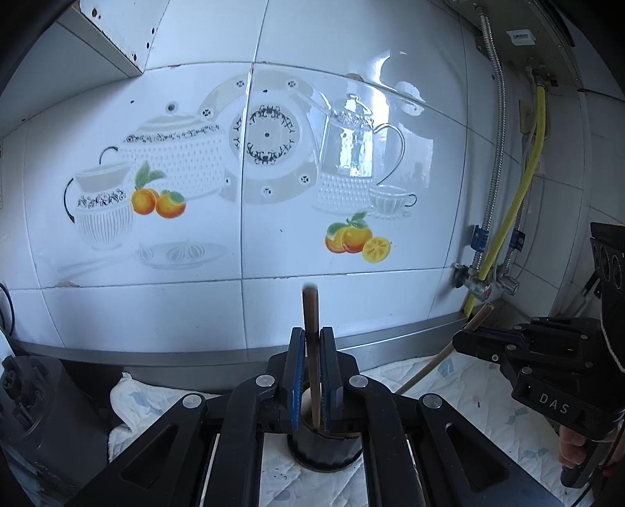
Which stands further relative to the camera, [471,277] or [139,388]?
[471,277]

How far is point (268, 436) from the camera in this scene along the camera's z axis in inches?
11.48

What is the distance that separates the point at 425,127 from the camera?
265 millimetres

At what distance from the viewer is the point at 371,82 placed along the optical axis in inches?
8.69

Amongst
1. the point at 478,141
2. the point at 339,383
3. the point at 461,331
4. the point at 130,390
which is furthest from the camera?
the point at 478,141

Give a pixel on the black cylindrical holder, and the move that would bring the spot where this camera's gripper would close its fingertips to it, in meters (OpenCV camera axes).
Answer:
(324, 449), offset (0.014, 0.176, 0.096)

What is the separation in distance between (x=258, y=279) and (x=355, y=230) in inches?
5.32

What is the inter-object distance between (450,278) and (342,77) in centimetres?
38.0

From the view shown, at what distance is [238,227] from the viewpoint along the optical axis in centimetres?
25.1

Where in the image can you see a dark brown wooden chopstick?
(311, 332)

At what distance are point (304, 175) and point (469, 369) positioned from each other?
1.667ft

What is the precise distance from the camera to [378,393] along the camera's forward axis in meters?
0.066

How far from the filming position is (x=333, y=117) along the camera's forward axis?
0.230m

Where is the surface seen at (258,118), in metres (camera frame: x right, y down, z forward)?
(-0.056, -0.158, 0.208)

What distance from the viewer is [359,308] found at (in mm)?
355

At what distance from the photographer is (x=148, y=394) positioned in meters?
0.254

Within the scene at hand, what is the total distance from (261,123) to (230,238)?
0.129 m

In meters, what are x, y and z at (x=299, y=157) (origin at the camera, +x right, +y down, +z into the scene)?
(-0.014, -0.123, 0.239)

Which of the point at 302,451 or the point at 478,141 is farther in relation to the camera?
the point at 478,141
